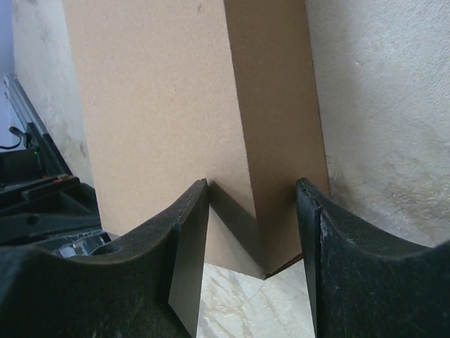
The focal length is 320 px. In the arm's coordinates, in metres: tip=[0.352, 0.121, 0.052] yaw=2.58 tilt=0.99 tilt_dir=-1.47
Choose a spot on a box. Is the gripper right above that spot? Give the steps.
Box: at (190, 43)
Going straight down, the gripper lands at: (255, 183)
Offset right in the image: about -0.025 m
Offset up in the image: about 0.064 m
Image right, in the arm's axes = (cos(yaw), sin(yaw)) = (cos(2.58), sin(2.58)) = (-0.846, 0.533)
Image up, in the arm's axes = (-sin(yaw), cos(yaw)) = (-0.533, -0.846)
Move = offset right * image right + offset up * image up = -0.025 * (-0.846, 0.533) + 0.064 * (-0.533, -0.846) = (-0.013, -0.067) m
Target = tip + move = (0.352, 0.121) + (-0.013, -0.067) = (0.339, 0.054) m
Distance to move = sqrt((-0.013)^2 + (-0.067)^2) = 0.068 m
Lined up (within 0.02 m)? 0.068 >= 0.02, so no
